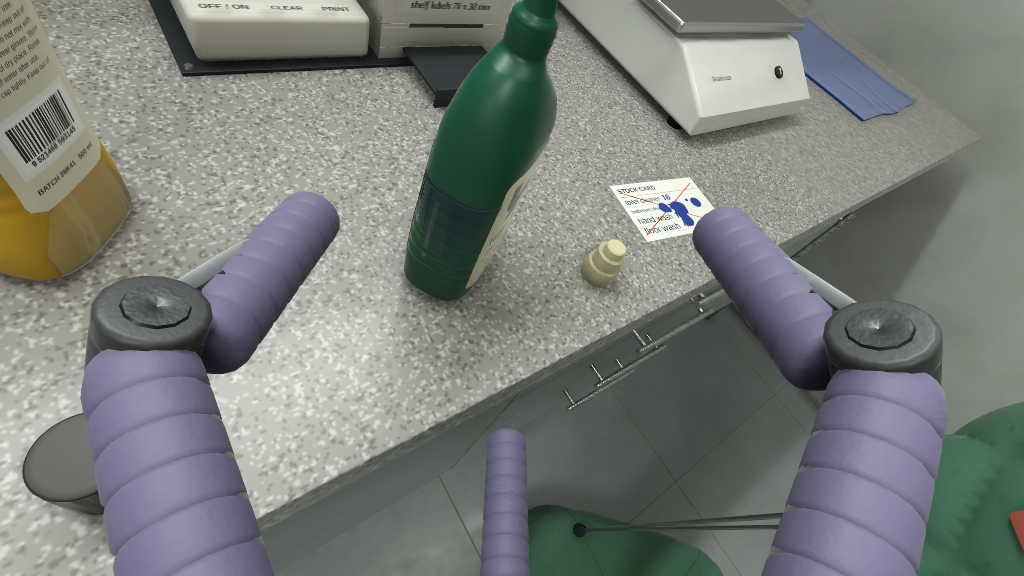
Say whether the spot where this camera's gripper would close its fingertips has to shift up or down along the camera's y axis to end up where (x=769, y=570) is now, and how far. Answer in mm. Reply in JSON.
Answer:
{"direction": "down", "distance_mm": 28}

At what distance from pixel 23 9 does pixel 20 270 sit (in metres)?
0.13

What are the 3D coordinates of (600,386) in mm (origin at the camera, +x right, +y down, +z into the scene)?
(159, 177, 813)

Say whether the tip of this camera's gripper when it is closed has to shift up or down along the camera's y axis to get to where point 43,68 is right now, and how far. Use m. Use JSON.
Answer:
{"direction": "up", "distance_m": 0.107}

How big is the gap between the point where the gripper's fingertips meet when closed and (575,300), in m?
0.25

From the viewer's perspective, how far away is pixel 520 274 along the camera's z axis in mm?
374

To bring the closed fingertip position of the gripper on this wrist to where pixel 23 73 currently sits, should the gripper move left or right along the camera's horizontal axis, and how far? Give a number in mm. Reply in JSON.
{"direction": "left", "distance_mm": 214}

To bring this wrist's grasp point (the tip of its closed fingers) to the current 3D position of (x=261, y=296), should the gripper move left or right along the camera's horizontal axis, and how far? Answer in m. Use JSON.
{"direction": "left", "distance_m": 0.044}

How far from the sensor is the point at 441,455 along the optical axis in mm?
728

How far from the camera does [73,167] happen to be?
0.24 meters

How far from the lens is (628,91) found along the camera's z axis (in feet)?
2.01

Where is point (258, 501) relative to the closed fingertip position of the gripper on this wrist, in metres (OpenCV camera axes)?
(-0.131, 0.103, 0.104)

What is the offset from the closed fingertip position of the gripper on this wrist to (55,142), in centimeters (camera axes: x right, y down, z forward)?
(-22.5, -7.8, 9.3)

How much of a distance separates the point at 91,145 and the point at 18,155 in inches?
1.76

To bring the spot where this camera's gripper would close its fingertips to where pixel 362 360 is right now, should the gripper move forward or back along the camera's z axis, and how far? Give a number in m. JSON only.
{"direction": "forward", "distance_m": 0.162}

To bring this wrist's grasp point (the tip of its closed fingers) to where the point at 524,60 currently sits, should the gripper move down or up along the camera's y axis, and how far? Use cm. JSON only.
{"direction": "up", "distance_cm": 11.4}

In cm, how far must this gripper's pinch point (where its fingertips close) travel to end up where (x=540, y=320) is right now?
22.6

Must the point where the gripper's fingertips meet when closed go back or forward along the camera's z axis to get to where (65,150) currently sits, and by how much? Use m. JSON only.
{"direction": "forward", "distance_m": 0.100}

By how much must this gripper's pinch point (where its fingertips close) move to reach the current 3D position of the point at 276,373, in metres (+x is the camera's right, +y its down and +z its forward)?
(-0.141, 0.044, 0.141)

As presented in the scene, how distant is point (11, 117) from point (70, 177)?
0.147 ft
